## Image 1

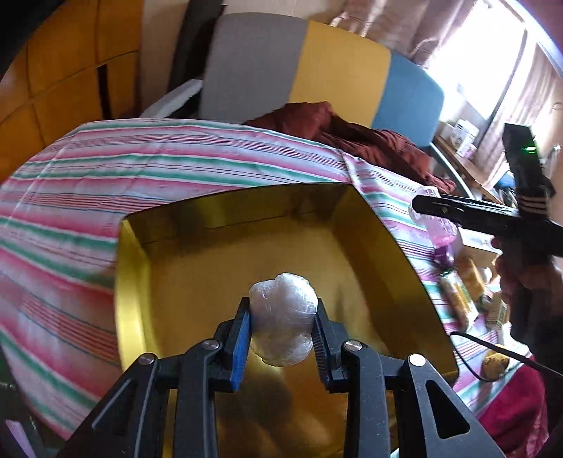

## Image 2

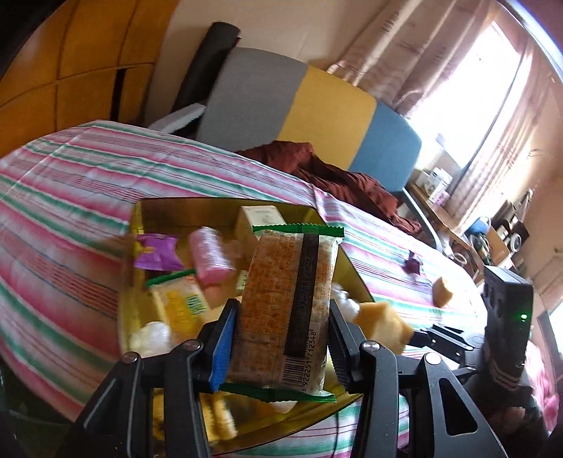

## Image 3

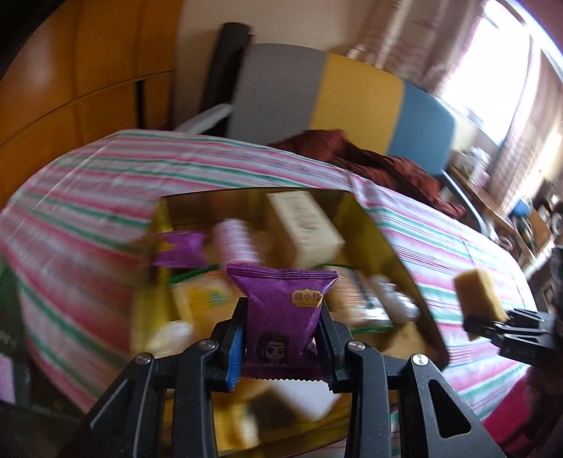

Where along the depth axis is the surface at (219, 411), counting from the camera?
11.2 cm
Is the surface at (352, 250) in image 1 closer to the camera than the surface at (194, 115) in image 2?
yes
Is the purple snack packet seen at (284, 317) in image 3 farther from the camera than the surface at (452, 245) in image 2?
no
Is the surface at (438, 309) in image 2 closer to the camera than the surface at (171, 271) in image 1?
no
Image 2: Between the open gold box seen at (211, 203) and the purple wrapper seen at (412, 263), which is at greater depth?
the purple wrapper
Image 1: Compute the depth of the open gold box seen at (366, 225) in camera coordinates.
25.3 cm
